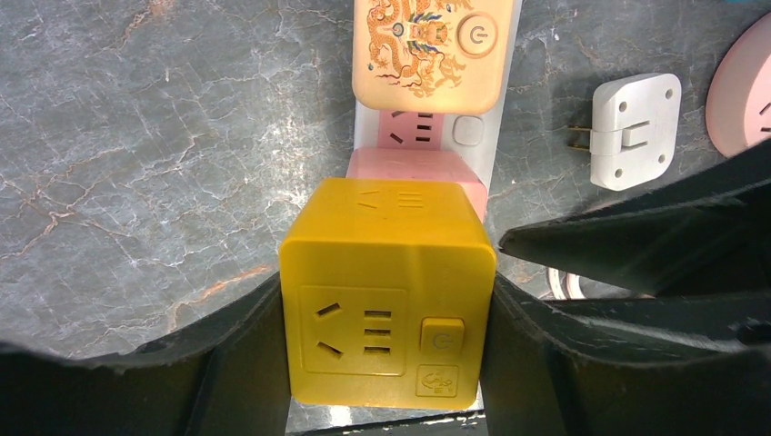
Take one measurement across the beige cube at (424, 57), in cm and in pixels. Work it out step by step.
Actual size: about 5.5 cm
Edge pixels: (354, 57), (505, 57)
Size in pixels = 505 - 354 = 151 px
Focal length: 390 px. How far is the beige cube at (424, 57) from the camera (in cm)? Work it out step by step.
Distance = focal length * actual size / size in pixels = 390 * 5.5 / 151 = 14.2 cm
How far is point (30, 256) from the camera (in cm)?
25.6
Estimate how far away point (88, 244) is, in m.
0.26
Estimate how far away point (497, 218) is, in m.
0.27
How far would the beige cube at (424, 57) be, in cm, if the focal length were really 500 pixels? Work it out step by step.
Distance = focal length * actual size / size in pixels = 500 * 5.5 / 151 = 18.2 cm
